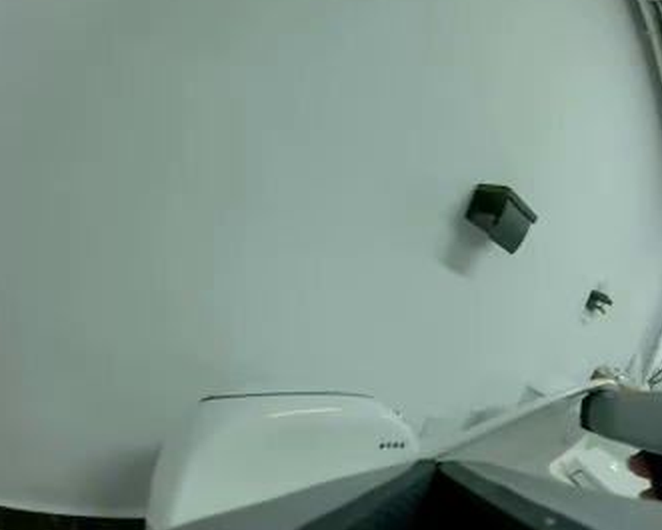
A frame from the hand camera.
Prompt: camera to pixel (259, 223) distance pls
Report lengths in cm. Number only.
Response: 57.2

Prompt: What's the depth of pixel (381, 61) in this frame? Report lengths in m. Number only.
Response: 0.572

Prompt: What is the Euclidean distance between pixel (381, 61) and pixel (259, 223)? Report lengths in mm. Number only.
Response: 394

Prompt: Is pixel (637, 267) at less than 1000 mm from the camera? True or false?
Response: False.

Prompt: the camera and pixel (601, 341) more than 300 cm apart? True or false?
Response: False.

